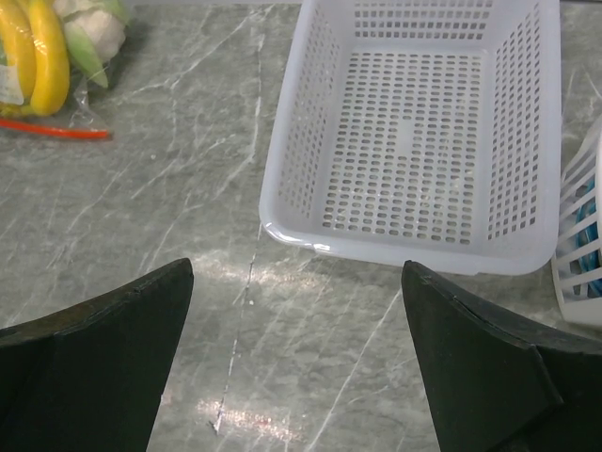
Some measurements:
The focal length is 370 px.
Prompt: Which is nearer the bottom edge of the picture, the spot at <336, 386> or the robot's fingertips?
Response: The spot at <336, 386> is nearer the bottom of the picture than the robot's fingertips.

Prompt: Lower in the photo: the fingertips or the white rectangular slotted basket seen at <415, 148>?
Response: In the photo, the fingertips appear lower than the white rectangular slotted basket seen at <415, 148>.

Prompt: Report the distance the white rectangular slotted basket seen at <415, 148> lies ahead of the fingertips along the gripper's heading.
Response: Roughly 284 mm.

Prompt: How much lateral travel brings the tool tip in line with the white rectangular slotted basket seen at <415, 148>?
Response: Around 135 mm right.

